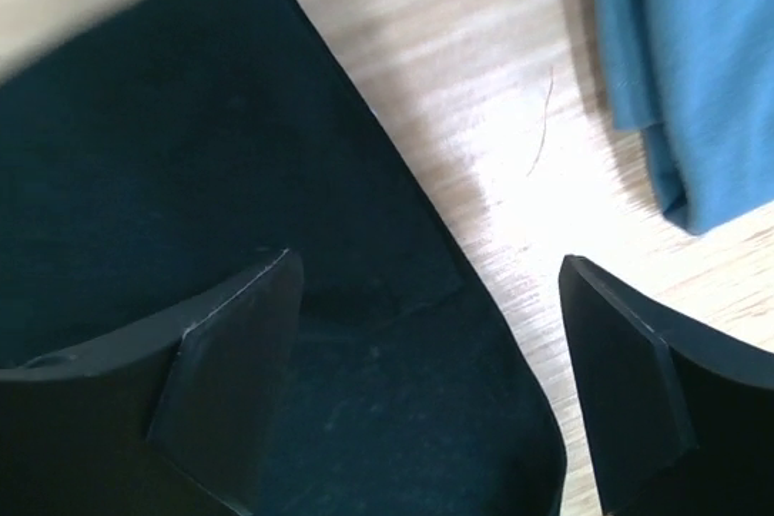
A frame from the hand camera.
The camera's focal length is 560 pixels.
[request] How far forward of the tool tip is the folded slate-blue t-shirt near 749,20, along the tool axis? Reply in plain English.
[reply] 64 millimeters.
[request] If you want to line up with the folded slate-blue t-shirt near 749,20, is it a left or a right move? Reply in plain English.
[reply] Right, that's it.
